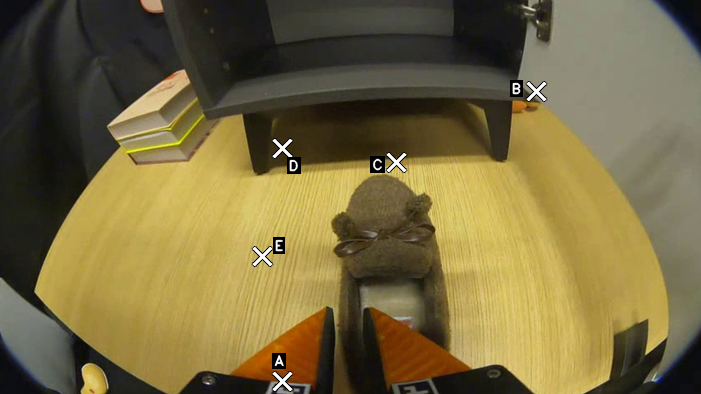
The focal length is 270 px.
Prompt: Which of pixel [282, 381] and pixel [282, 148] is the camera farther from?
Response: Pixel [282, 148].

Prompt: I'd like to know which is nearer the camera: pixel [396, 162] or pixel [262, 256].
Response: Pixel [262, 256].

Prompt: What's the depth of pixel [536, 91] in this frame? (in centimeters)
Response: 20.9 centimetres.

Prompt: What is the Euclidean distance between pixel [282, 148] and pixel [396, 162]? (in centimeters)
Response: 16.6 centimetres.

